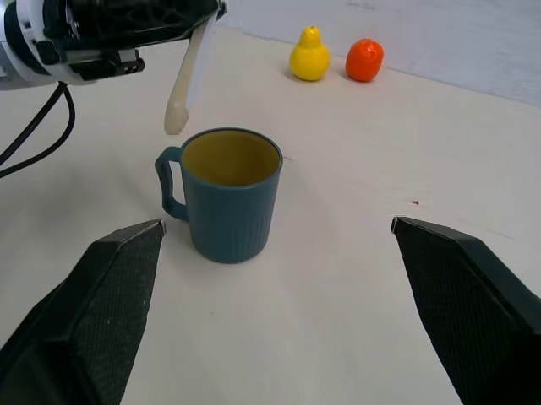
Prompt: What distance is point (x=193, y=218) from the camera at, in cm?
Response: About 26.8 cm from the camera.

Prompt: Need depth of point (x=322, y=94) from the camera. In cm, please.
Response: It's about 55.0 cm away.

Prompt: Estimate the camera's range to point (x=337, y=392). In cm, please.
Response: It's 21.8 cm away.

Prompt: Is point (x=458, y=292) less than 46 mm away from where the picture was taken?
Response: no

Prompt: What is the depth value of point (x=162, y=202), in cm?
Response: The camera is 30.2 cm from point (x=162, y=202).

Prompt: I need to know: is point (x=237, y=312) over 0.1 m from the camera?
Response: yes

